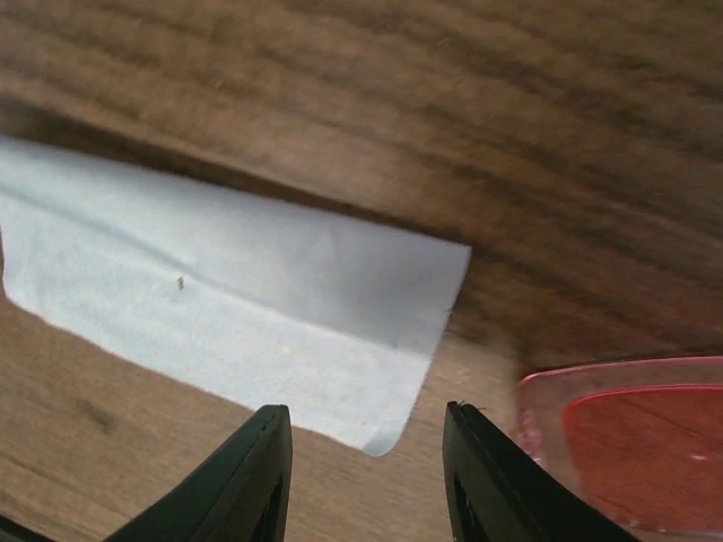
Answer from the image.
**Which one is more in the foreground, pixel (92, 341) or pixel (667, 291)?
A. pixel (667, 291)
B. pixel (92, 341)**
A.

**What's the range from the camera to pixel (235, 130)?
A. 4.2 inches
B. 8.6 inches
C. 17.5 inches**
A.

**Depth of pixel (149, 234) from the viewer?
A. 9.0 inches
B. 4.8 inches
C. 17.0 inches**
B.

